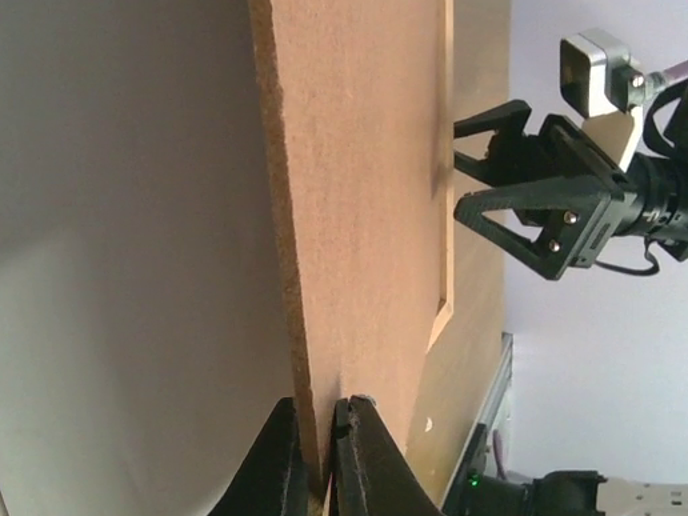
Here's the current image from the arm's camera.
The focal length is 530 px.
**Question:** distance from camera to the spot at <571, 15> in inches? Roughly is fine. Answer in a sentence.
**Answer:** From the lens, the spot at <571, 15> is about 25 in away.

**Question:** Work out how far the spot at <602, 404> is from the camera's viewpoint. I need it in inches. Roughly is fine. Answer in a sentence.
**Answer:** The photo places the spot at <602, 404> at a depth of 32 in.

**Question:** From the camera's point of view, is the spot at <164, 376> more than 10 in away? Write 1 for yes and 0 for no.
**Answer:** 0

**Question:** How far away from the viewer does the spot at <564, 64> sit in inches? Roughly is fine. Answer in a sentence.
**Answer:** From the viewpoint of this photo, the spot at <564, 64> is 12 in away.

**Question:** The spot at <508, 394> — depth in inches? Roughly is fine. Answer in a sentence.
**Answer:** The spot at <508, 394> lies at roughly 33 in from the camera.

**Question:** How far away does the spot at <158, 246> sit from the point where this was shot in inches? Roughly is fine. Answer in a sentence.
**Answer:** The estimated depth of the spot at <158, 246> from the camera is 6 in.

